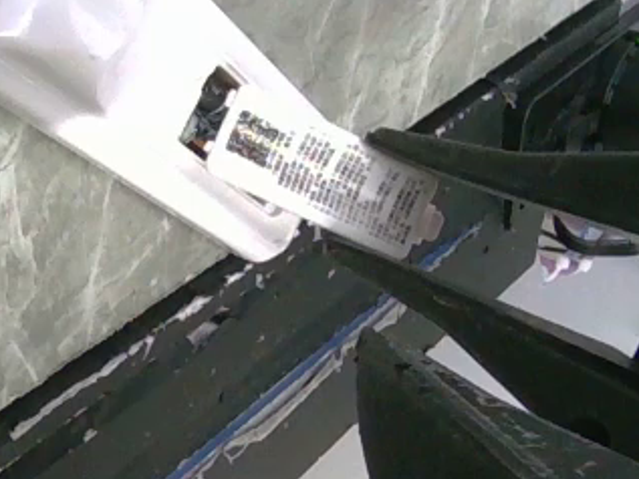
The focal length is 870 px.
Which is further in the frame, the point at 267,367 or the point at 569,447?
the point at 267,367

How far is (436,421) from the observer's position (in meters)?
0.112

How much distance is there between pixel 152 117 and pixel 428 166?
0.064 meters

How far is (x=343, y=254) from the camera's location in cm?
21.6

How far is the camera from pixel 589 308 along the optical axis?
24.77 inches

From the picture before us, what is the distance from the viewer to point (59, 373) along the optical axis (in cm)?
23.3

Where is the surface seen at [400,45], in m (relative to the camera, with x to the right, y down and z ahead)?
(0.027, -0.069, 0.319)

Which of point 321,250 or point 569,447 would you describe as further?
point 321,250

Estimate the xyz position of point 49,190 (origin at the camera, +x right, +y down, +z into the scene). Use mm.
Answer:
(-66, -12, 207)

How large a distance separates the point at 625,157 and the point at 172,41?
0.096m

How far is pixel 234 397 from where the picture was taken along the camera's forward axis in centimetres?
30.6

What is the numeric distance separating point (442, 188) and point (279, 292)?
0.354 ft

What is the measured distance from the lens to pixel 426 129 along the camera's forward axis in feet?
1.200

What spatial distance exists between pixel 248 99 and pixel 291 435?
0.552ft

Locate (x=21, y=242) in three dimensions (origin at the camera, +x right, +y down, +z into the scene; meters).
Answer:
(-0.073, 0.001, 0.205)

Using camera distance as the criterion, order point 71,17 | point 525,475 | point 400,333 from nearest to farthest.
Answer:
point 525,475 < point 71,17 < point 400,333

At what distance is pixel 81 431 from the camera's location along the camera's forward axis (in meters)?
0.247

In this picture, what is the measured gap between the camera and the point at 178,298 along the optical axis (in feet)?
0.869

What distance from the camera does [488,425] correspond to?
0.341 feet

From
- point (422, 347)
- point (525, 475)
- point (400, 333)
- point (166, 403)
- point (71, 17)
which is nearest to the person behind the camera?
point (525, 475)

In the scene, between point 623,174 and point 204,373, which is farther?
point 204,373

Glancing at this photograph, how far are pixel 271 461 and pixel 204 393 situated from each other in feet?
0.189

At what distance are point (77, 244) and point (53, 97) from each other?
5.2 centimetres
